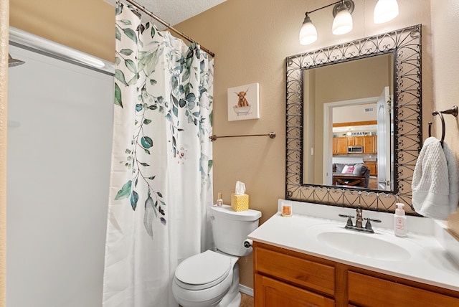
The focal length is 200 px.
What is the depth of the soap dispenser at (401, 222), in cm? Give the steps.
Edge pixels: (399, 202), (400, 237)
Actual span ≈ 19.2 cm
Span in pixels = √((400 − 399)² + (237 − 202)²) = 35 px
Depth = focal length × actual span ÷ span in pixels = 200 × 19.2 ÷ 35 = 109.7 cm
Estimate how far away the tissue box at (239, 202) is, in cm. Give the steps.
Edge pixels: (239, 194), (239, 211)
Actual span ≈ 14.2 cm
Span in pixels = 211 − 194 = 17 px
Depth = focal length × actual span ÷ span in pixels = 200 × 14.2 ÷ 17 = 167.1 cm
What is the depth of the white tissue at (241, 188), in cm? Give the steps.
Edge pixels: (239, 180), (239, 195)
Actual span ≈ 12.3 cm
Span in pixels = 195 − 180 = 15 px
Depth = focal length × actual span ÷ span in pixels = 200 × 12.3 ÷ 15 = 164.0 cm
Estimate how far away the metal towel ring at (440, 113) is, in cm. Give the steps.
Edge pixels: (432, 112), (442, 145)
Actual span ≈ 14.9 cm
Span in pixels = √((442 − 432)² + (145 − 112)²) = 34 px
Depth = focal length × actual span ÷ span in pixels = 200 × 14.9 ÷ 34 = 87.6 cm
